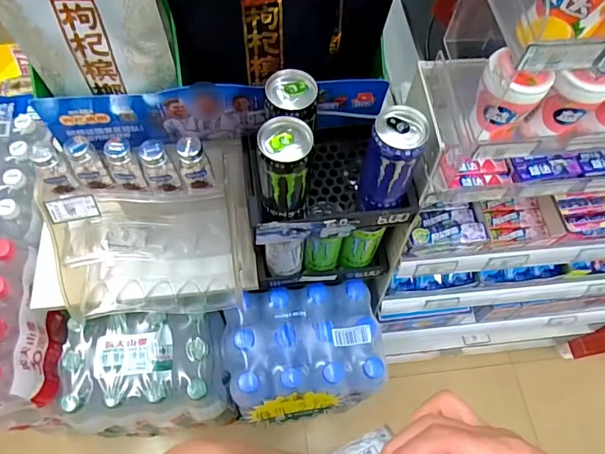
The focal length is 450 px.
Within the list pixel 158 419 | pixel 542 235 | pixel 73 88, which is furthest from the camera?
pixel 158 419

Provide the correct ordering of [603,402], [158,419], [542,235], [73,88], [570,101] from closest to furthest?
[570,101]
[73,88]
[542,235]
[158,419]
[603,402]

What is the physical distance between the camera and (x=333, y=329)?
0.703 meters

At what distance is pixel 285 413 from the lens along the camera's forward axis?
2.321ft

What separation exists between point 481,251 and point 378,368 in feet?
0.773

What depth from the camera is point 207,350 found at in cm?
69.9

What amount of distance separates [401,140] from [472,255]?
29.1cm

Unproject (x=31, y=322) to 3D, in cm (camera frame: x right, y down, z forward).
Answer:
(-42.0, 14.8, 69.4)

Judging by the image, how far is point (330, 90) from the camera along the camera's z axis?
54.4 cm

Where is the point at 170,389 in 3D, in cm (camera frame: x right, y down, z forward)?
(-19.6, 24.1, 66.7)

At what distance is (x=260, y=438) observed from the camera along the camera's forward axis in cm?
122.3

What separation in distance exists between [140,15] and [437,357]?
3.751 ft

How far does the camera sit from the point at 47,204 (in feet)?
1.902

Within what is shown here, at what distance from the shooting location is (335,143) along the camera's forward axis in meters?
0.611

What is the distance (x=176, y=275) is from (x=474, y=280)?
0.509m

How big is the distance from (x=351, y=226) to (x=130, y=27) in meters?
0.322

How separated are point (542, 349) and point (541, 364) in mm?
42

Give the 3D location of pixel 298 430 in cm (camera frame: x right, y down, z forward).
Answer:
(-1.0, 55.9, 122.8)

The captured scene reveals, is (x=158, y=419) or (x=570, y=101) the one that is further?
(x=158, y=419)

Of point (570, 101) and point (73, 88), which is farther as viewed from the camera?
point (73, 88)

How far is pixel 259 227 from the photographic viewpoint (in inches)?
20.09

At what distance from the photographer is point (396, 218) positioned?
55.4cm

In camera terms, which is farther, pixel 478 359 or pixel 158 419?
pixel 478 359
